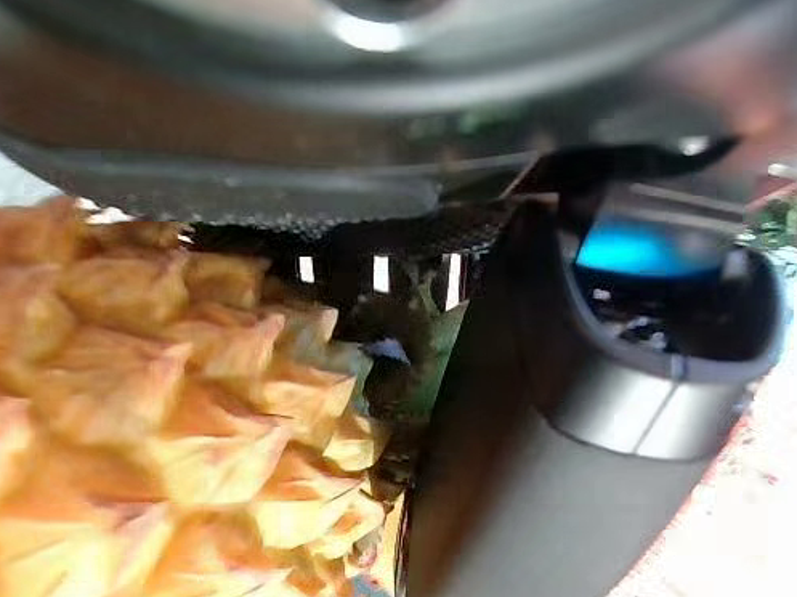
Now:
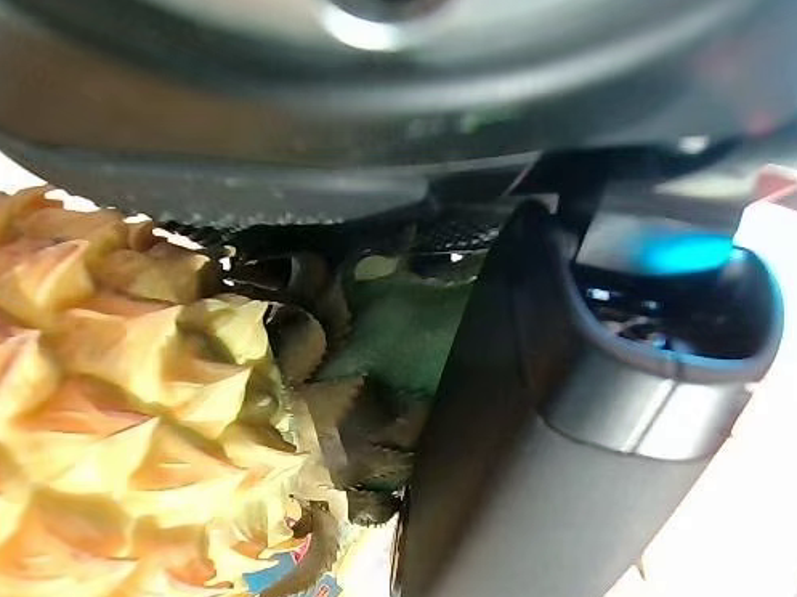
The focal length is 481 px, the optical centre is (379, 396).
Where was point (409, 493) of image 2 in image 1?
on the gripper
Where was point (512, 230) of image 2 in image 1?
on the gripper
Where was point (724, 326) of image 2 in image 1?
on the gripper
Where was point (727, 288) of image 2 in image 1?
on the gripper
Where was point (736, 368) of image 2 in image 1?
on the gripper
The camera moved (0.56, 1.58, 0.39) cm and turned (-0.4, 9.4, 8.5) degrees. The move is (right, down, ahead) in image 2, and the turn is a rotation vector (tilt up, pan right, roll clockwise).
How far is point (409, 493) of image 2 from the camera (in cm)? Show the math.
Same point in image 1: it moves with the camera, so can't triangulate
Estimated depth ≈ 8.8 cm
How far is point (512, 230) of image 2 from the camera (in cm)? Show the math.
Same point in image 1: it moves with the camera, so can't triangulate
Estimated depth ≈ 6.0 cm
